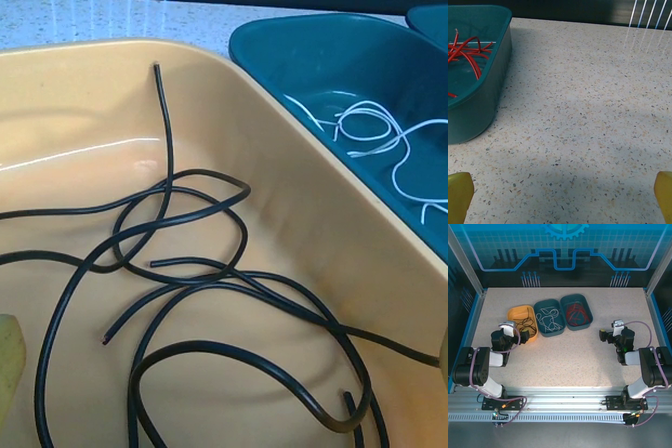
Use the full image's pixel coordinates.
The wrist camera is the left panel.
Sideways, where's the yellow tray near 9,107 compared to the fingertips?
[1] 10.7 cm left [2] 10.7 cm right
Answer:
1
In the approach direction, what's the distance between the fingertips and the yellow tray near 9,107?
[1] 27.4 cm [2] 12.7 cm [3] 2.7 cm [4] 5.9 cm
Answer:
2
